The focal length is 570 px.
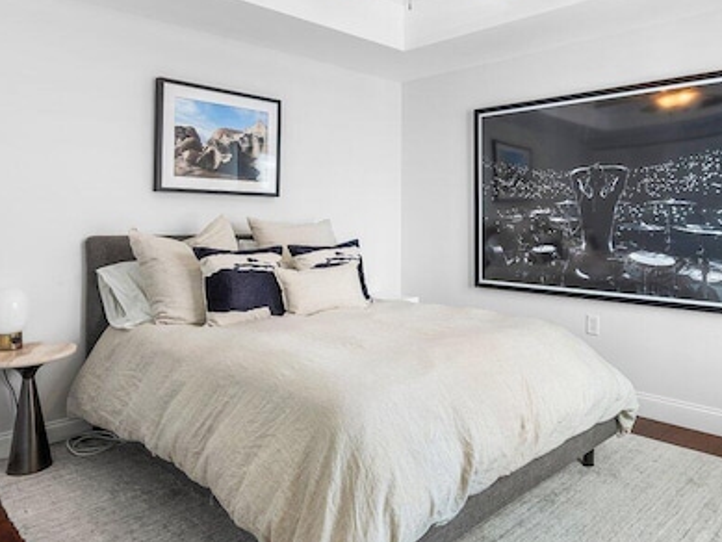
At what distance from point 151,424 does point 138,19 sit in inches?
89.4

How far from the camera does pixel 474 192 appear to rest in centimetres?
428

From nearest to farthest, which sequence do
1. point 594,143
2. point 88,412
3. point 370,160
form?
point 88,412 < point 594,143 < point 370,160

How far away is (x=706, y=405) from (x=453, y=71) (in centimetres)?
287

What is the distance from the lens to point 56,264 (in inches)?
124

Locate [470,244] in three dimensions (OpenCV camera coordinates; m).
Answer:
(0.85, -0.21, 4.36)

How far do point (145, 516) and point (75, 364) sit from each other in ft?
3.79

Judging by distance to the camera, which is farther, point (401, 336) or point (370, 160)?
point (370, 160)

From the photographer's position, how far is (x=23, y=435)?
2.84 m

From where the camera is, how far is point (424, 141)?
4.61 meters

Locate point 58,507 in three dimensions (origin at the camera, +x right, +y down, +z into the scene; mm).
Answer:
(-1215, 948, 2533)

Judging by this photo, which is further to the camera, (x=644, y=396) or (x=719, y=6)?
(x=644, y=396)

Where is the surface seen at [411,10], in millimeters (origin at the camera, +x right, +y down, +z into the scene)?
(342, -1761, 3720)

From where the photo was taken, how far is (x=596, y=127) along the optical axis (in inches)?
138

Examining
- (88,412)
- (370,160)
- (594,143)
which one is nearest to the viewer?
(88,412)

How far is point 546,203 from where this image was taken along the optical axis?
12.5 feet

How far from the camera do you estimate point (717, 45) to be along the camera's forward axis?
2.95m

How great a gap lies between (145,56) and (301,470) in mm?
2663

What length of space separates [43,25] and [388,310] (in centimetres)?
232

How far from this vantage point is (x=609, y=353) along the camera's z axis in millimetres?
3599

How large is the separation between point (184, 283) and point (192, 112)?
1.14 m

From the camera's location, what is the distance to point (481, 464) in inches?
76.0

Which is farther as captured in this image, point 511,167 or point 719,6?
point 511,167
